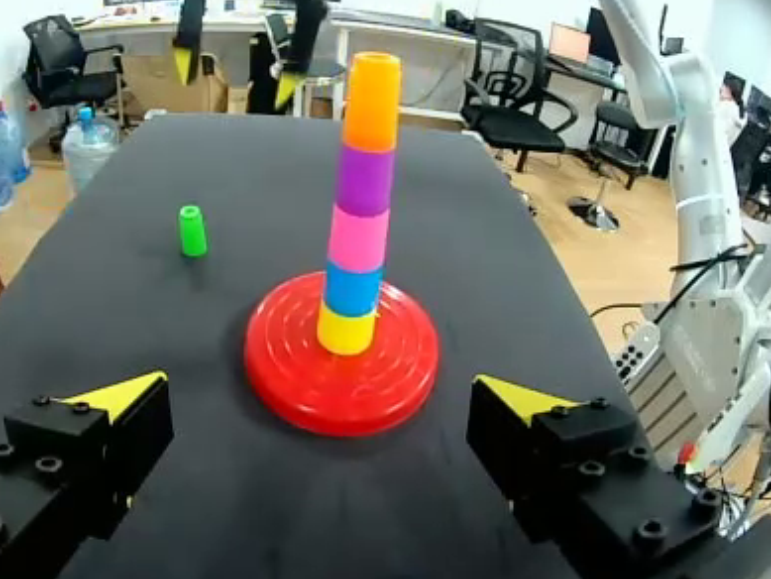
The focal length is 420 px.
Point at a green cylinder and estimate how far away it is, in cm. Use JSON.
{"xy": [193, 231], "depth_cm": 45.4}
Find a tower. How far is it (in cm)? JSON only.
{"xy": [359, 193], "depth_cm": 27.6}
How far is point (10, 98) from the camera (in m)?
1.983
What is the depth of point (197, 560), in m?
0.205
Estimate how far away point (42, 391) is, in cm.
29.3
